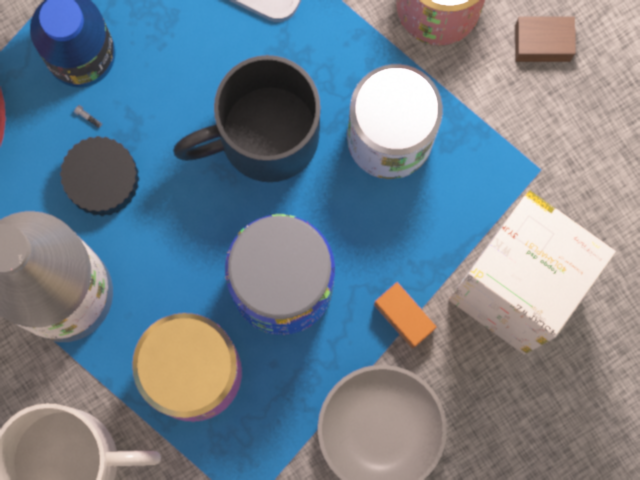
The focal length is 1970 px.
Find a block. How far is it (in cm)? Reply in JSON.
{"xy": [404, 315], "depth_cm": 148.0}
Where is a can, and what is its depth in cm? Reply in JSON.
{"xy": [187, 367], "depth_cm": 139.5}
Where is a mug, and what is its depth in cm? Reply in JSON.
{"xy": [62, 446], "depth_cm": 149.4}
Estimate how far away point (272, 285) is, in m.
1.380
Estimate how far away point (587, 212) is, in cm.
152.2
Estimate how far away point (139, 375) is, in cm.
139.4
